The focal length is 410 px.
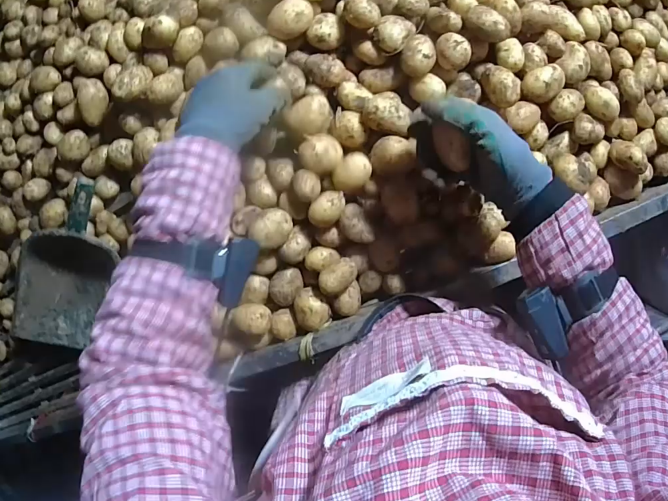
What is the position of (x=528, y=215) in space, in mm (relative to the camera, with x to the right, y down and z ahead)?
(199, -41, 385)

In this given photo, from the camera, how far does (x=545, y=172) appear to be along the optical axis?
0.358 metres

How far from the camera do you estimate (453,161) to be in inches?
15.87

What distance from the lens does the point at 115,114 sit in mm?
549

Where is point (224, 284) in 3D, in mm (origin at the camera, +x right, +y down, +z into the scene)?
(-106, 32, 389)

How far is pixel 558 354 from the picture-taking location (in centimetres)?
34.7

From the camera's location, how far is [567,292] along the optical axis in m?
0.341

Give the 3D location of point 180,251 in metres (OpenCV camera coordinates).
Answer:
(-0.133, -0.001, 0.343)

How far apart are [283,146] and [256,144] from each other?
61 millimetres

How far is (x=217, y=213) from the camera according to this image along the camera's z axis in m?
0.352

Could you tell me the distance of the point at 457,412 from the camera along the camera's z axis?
7.43 inches

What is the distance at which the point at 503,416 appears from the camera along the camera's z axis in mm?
184

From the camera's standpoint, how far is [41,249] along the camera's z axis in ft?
1.801
